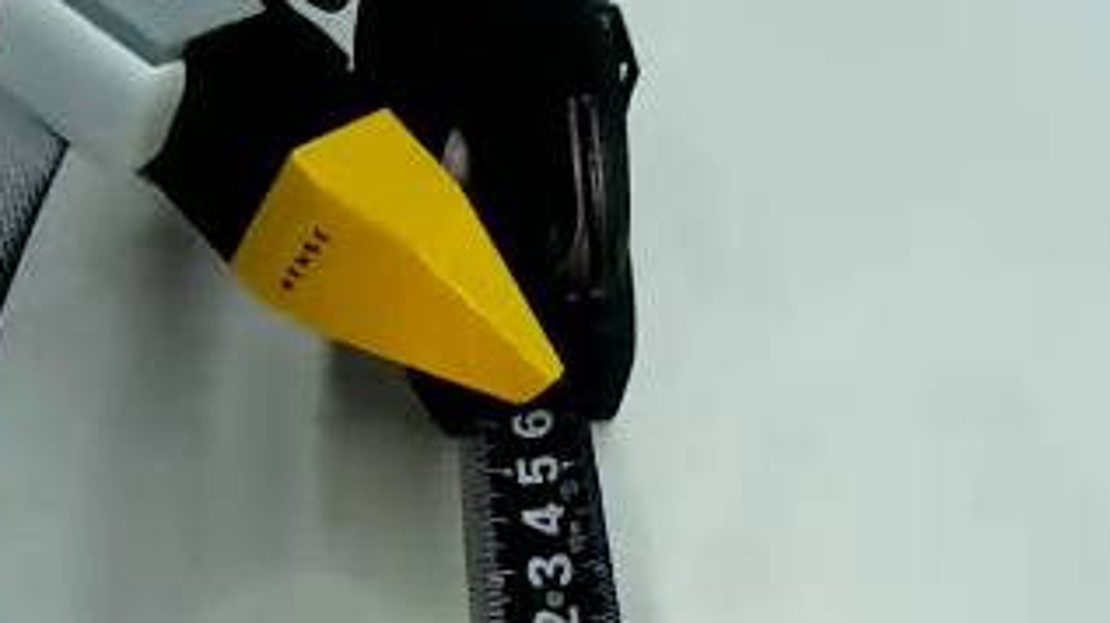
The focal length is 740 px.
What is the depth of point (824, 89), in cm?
21.3
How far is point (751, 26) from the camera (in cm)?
23.4
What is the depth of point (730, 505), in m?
0.143
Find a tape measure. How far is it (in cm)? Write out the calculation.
Location: (544, 593)
Endpoints: (473, 589), (611, 567)
Apparent size = √((611 - 473)² + (589 - 567)²) = 140 px
Real size ≈ 2.3 cm
Distance from the camera = focal length · real size / apparent size = 740 · 2.3 / 140 = 12.2 cm
